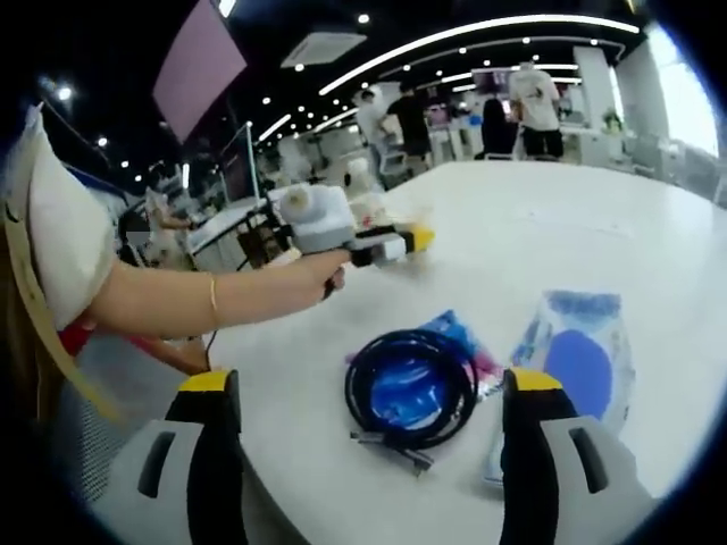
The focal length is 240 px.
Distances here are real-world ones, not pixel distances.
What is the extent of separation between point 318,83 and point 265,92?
1060mm

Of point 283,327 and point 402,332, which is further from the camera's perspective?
point 283,327

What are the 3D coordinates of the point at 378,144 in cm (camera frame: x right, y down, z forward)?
(14.7, -179.5, 317.7)

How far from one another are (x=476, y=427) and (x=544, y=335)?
11.1 centimetres

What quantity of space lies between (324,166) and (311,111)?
3.946 feet

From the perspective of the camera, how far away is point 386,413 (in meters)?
0.179

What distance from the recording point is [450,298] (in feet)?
0.951

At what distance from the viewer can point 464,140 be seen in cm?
352.6

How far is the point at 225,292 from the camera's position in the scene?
231 millimetres

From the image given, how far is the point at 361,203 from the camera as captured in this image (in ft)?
1.234

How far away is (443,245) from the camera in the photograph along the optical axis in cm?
40.3

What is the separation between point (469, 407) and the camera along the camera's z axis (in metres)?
0.157

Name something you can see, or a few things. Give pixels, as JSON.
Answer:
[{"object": "coiled cable", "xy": [411, 392]}, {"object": "packet", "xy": [574, 358]}]

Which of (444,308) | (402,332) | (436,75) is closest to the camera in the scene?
(402,332)

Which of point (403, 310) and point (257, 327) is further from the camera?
point (257, 327)

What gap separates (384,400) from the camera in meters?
0.184

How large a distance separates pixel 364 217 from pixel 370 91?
13.095 ft

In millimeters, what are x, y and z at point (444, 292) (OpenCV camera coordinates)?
(99, 32, 302)
